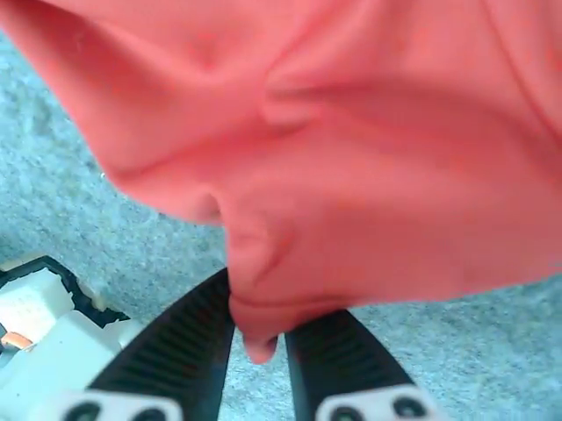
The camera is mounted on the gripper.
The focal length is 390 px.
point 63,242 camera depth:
0.203 m
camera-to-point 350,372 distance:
0.088 m
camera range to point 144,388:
0.080 m
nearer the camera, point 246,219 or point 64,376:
point 246,219
